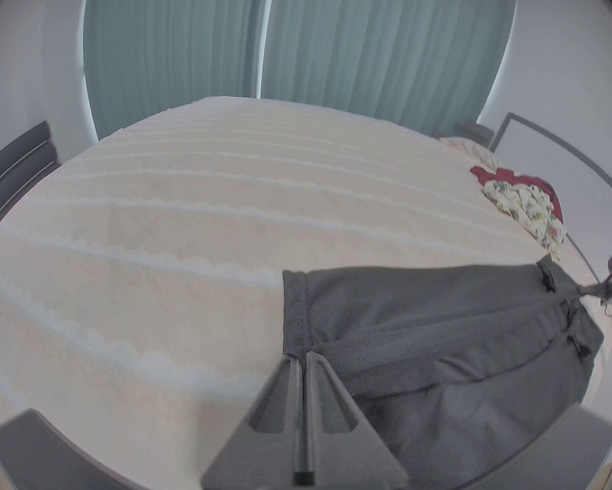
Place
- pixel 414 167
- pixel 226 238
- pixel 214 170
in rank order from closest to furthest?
pixel 226 238 < pixel 214 170 < pixel 414 167

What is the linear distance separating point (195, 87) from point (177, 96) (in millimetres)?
167

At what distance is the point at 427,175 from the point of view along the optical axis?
1.352 feet

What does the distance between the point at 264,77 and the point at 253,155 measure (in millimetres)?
1255

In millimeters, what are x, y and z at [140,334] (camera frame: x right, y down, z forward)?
(-108, 57, 95)

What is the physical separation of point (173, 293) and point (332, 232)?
5.96 inches

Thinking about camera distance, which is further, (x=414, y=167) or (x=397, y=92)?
(x=397, y=92)

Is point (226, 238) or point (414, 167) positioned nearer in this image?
point (226, 238)

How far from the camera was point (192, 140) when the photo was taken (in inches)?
13.57

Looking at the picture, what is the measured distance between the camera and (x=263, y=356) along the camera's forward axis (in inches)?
4.13

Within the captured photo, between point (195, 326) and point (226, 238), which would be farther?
point (226, 238)

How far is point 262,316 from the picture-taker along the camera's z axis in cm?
12.4

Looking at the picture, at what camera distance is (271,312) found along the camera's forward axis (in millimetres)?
127

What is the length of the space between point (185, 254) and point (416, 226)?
263mm

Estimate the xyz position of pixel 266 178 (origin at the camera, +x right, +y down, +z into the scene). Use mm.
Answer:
(-53, -91, 258)

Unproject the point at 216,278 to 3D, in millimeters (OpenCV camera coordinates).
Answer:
(-67, 25, 138)

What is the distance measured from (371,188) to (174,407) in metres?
0.329

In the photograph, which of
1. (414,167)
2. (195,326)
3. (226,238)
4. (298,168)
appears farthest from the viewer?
(414,167)

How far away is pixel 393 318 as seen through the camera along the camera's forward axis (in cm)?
12.7

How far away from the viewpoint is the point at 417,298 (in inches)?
5.70

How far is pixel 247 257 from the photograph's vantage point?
15.7cm

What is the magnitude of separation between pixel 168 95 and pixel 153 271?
1728mm

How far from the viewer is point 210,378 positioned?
90mm
